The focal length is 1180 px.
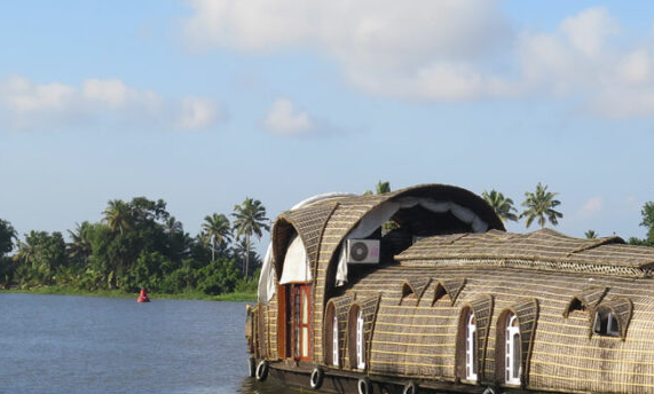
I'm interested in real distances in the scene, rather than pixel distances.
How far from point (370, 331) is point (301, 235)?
385 centimetres

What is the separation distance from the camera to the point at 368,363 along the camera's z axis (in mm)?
31141

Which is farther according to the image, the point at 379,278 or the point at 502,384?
the point at 379,278

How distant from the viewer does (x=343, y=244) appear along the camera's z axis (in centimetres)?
3256

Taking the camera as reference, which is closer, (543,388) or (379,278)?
(543,388)

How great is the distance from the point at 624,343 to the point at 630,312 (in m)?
0.69

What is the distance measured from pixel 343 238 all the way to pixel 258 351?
684 cm

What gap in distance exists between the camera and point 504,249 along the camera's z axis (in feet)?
98.0

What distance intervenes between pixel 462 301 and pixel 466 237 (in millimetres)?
3618

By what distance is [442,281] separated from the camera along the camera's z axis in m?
29.9

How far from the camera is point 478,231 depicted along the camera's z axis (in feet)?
115

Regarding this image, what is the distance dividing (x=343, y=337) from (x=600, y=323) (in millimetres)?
9107

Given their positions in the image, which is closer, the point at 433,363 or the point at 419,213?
the point at 433,363

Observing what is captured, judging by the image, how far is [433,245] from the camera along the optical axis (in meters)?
32.4

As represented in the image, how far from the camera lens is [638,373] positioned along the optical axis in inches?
956

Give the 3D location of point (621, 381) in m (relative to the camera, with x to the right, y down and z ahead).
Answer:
(6.08, 3.81, 24.61)

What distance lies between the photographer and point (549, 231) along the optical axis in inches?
1202

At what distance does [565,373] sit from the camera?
25.8m

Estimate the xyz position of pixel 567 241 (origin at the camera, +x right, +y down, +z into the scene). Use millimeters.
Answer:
(5958, 1088, 29339)

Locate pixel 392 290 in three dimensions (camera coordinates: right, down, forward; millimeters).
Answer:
(1715, 2442, 31174)

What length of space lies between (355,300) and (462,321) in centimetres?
434
